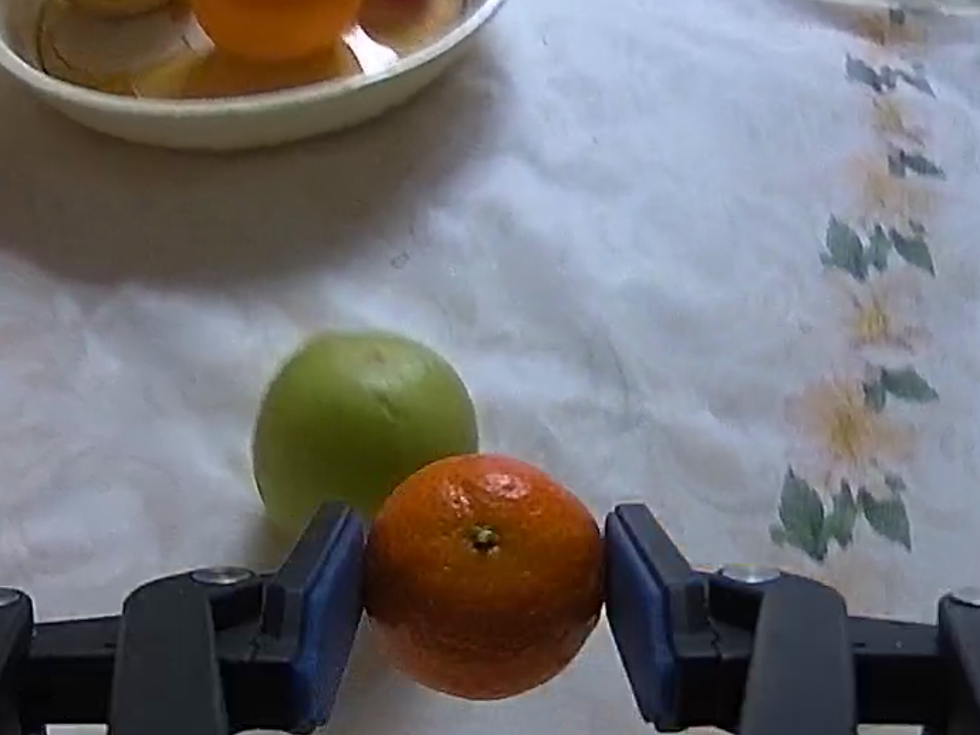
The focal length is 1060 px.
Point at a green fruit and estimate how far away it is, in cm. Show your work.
Location: (355, 412)
Edges: (256, 480), (447, 361)
Apparent size = √((447 − 256)² + (480 − 361)²) = 225 px
Actual size ≈ 4.9 cm
Depth = focal length × actual size / apparent size = 1060 × 4.9 / 225 = 23.1 cm
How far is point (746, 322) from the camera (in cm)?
29.0
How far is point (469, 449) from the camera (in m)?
0.225
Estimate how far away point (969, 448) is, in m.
0.260
